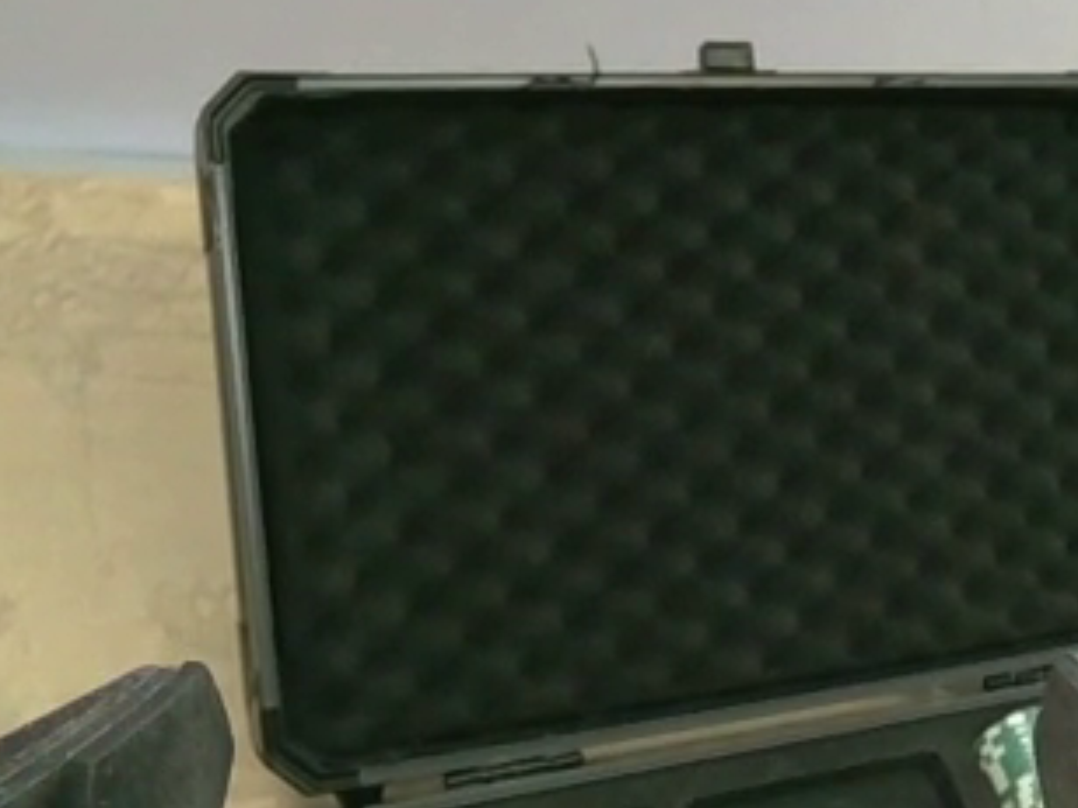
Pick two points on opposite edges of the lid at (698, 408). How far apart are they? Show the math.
Actual size ≈ 20.7 cm
Endpoints: (670, 77), (725, 711)
Size in the image = sqrt((725 - 670)^2 + (711 - 77)^2) = 636 px
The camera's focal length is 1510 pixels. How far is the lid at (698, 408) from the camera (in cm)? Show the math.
Depth = focal length * actual size / size in the image = 1510 * 20.7 / 636 = 49.1 cm
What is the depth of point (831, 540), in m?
0.517
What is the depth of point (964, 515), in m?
0.538
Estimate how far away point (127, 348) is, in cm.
59.0
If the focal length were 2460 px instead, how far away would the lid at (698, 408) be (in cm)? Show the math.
Depth = focal length * actual size / size in the image = 2460 * 20.7 / 636 = 80.1 cm
